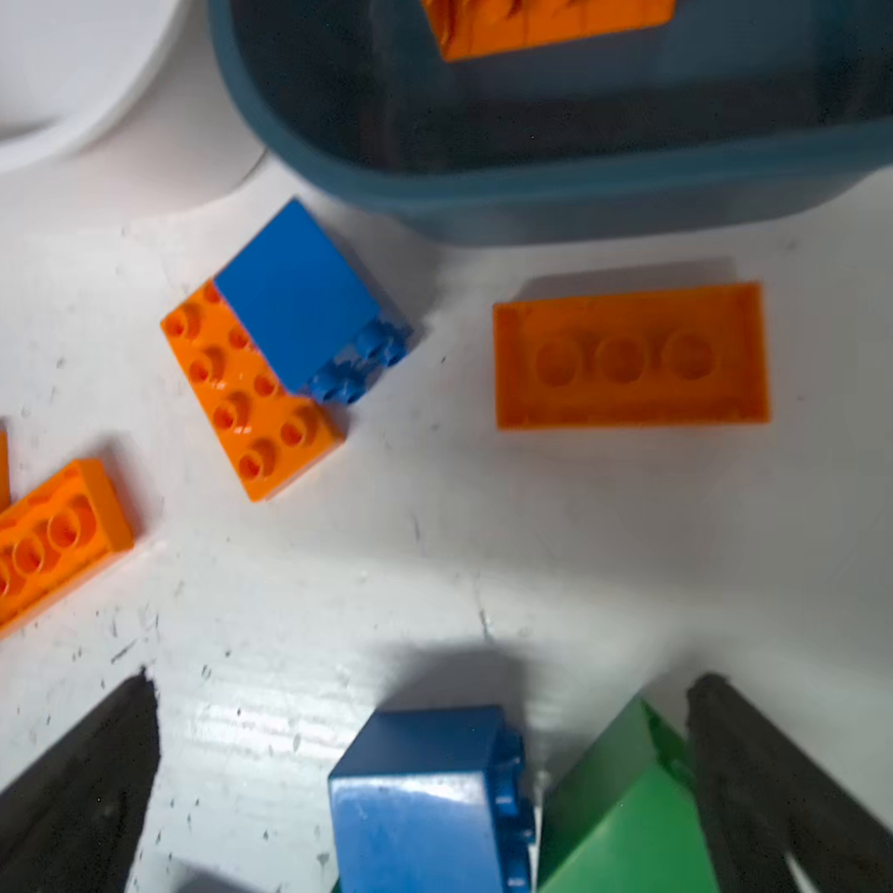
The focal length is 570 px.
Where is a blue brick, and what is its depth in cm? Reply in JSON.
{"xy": [424, 793], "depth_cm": 12.8}
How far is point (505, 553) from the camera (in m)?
0.157
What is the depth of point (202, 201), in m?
0.181
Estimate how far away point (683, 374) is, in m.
0.140
